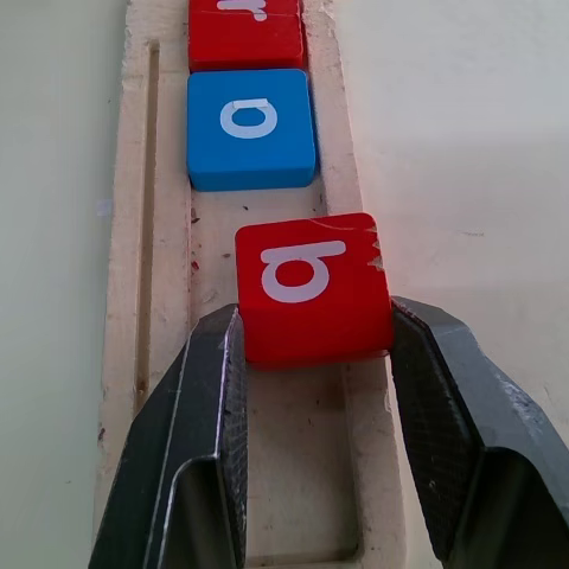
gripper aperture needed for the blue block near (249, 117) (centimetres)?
About 3.0 centimetres, judging by the image.

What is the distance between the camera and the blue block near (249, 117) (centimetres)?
Around 11.5 centimetres.

